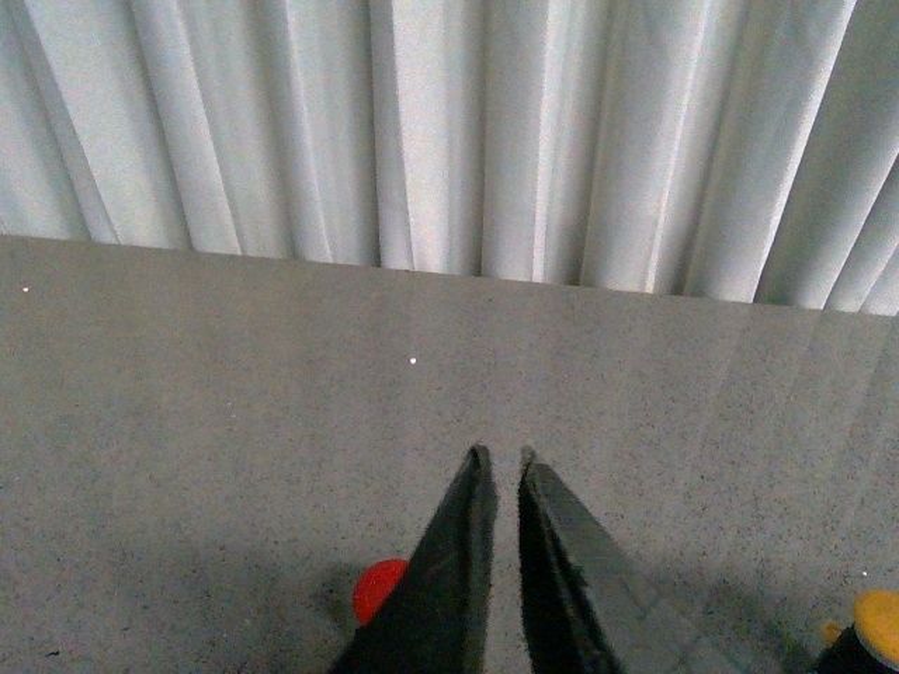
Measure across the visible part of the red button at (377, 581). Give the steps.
True span ~ 2.9 cm
Opposite edges: (356, 611), (394, 559)
Span in the image = sqrt((394 - 356)**2 + (611 - 559)**2) = 64 px
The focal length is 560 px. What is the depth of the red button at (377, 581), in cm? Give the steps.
Distance from the camera = focal length * true span / span in the image = 560 * 2.9 / 64 = 25.4 cm
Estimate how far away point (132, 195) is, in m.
0.737
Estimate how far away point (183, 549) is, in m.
0.368
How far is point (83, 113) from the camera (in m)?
0.656
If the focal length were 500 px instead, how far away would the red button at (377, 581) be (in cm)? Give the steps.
Distance from the camera = focal length * true span / span in the image = 500 * 2.9 / 64 = 22.7 cm
